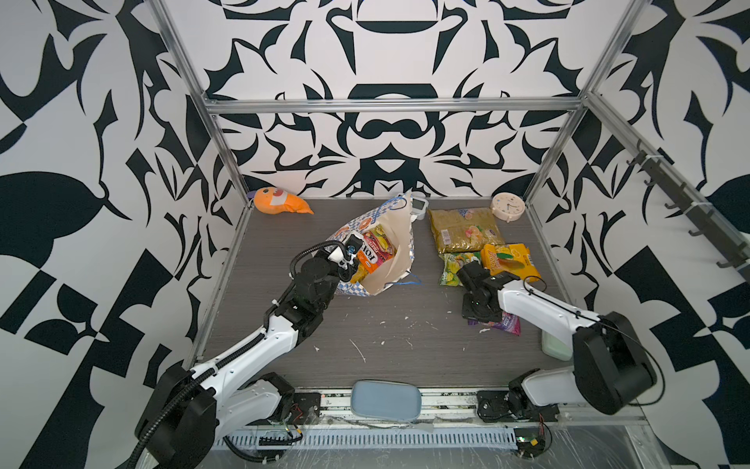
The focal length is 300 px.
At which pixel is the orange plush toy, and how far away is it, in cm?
(266, 201), 111.8 cm
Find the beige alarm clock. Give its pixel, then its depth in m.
(507, 206), 1.176 m
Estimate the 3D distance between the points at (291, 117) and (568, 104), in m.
0.907
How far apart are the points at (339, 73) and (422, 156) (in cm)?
42.4
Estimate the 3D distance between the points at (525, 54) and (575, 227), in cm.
57.1
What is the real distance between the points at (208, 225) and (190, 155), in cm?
23.5
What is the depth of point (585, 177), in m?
0.956
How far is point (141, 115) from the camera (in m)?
0.718
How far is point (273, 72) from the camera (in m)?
0.885
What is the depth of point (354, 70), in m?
0.887
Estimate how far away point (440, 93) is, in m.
0.949
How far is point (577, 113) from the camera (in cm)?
95.8
